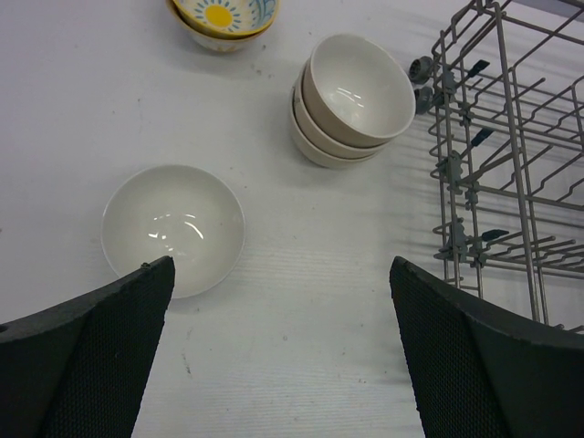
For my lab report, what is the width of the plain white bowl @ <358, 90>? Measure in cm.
11.0 centimetres

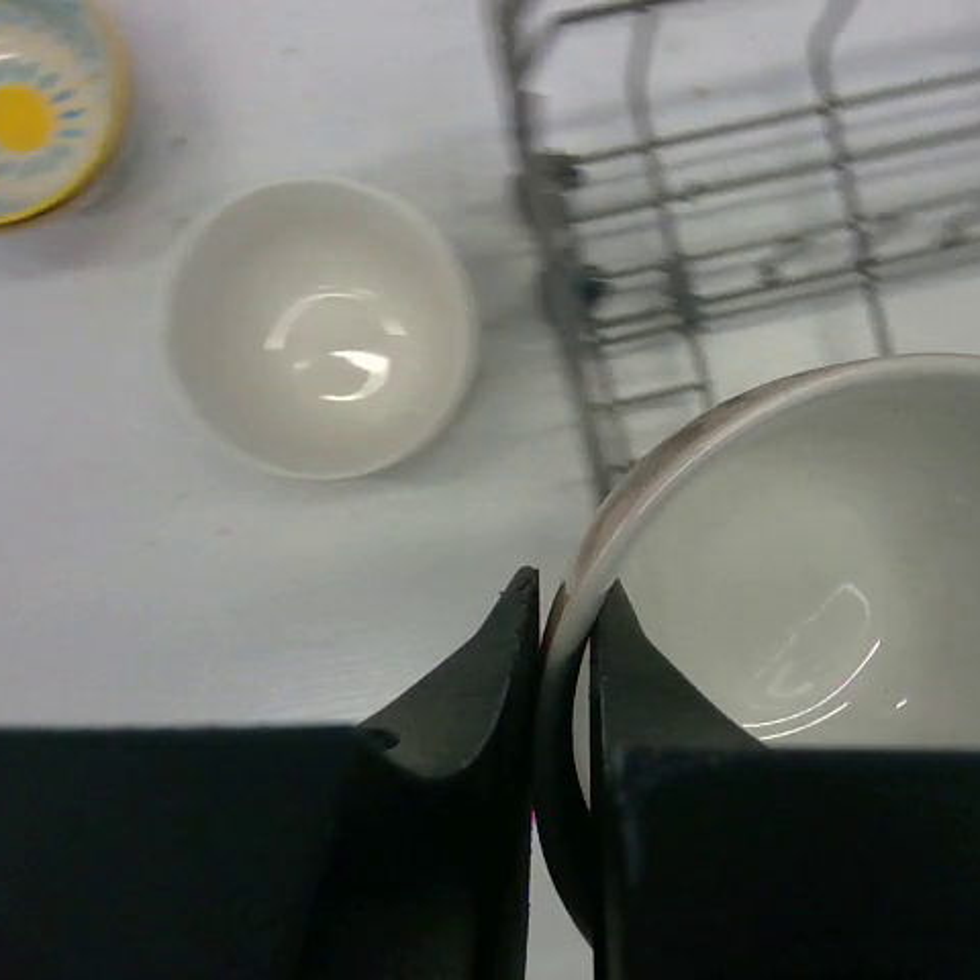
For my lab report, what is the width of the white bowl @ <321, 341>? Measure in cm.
11.1 centimetres

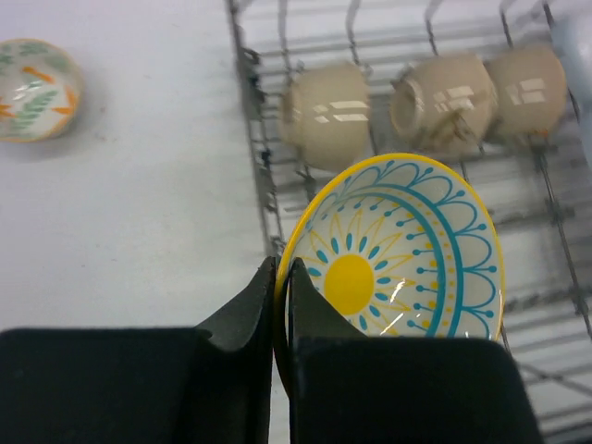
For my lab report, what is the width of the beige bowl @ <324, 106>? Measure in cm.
9.4 centimetres

